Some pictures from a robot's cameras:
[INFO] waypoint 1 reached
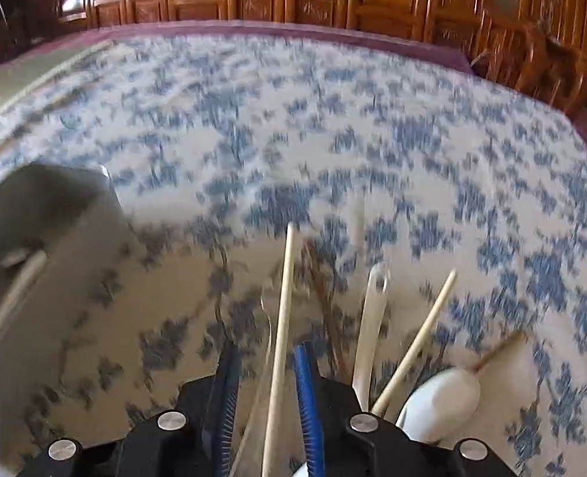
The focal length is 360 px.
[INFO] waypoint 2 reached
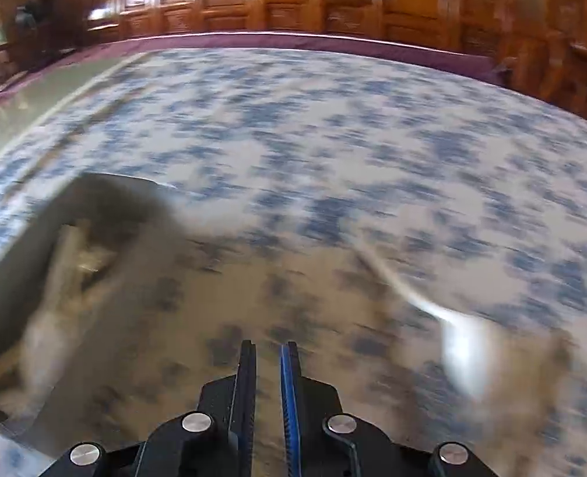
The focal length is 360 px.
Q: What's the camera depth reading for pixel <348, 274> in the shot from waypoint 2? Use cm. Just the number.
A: 26.1
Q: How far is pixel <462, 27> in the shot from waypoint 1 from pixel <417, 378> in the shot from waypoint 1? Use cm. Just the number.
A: 122.0
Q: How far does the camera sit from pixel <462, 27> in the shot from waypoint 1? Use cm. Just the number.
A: 96.1
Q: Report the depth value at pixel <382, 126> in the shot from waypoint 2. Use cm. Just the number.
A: 41.4
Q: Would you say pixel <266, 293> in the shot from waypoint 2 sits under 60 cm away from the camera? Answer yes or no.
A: yes
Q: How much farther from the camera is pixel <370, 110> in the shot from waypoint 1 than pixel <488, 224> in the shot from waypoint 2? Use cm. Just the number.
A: 10.7
